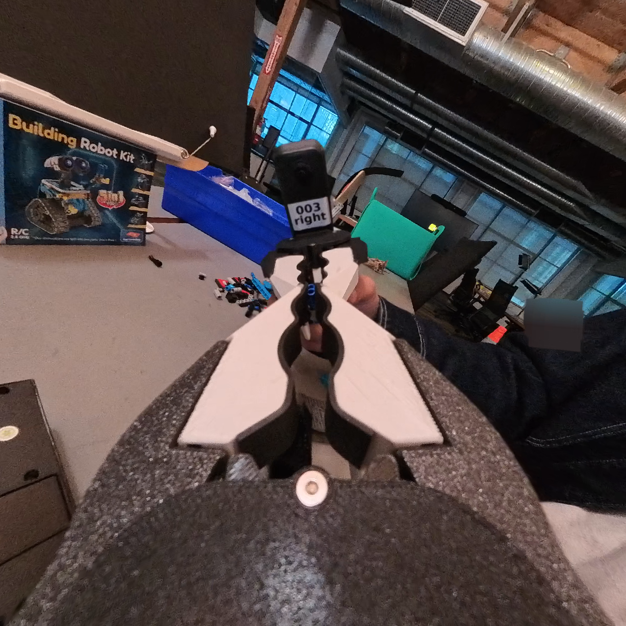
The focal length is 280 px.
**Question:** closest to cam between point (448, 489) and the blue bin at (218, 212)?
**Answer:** Point (448, 489)

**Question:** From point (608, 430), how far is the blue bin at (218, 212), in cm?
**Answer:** Approximately 65.2 cm

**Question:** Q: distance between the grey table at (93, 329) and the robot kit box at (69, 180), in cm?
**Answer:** Approximately 17.6 cm

